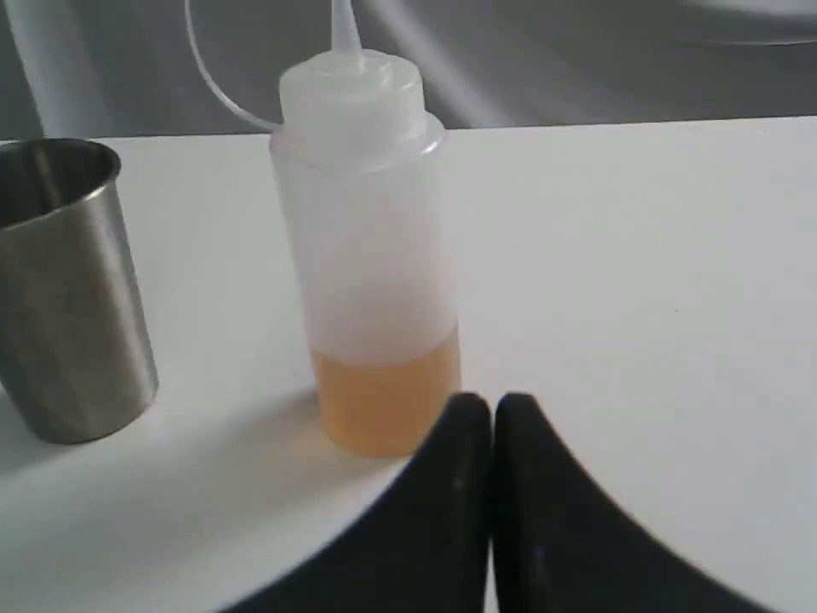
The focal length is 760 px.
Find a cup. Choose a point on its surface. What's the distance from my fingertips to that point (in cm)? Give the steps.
Where the fingertips would meet: pixel (500, 456), depth ≈ 12.1 cm
Cup: pixel (46, 289), depth ≈ 31.0 cm
Ahead = object depth − fingertip depth = 31.0 − 12.1 = 18.9 cm
Right of the fingertips ≈ -18.1 cm
Down from the fingertips ≈ -2.7 cm
Total distance = √(ahead² + right² + down²) = √(18.9² + (-18.1)² + (-2.7)²) = 26.3 cm
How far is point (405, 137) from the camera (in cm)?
28.0
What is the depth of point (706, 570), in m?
0.311
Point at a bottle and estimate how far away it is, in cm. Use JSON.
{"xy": [368, 256], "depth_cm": 29.1}
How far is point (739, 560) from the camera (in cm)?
31.5
